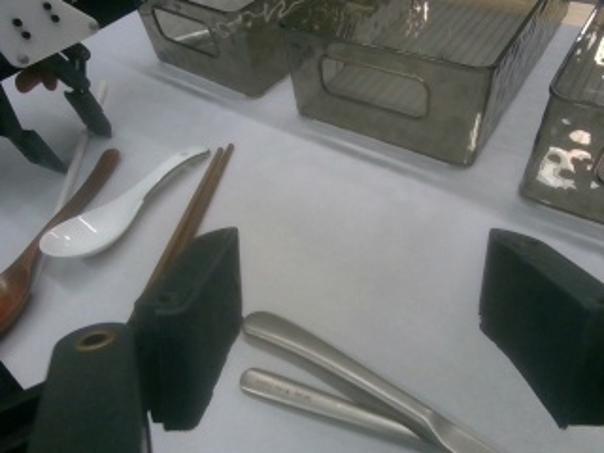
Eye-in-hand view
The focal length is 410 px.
Looking at this photo, is the surface at x=367, y=355 farther from the camera than the surface at x=321, y=216? Answer yes or no.
no
Distance from camera to the surface at x=174, y=350: does it exceed 160 millimetres? Answer yes or no.
no
What distance is the surface at x=140, y=225 from the camera at? No need to be exact.
292 millimetres
What's the depth to the surface at x=159, y=236? No need to be exact.
283 millimetres
What depth would a depth sensor at the camera report for the surface at x=46, y=48? No need to be exact.
275 millimetres
Does the surface at x=408, y=108 sit beyond the 620 millimetres mark from the camera? Answer yes or no.
no
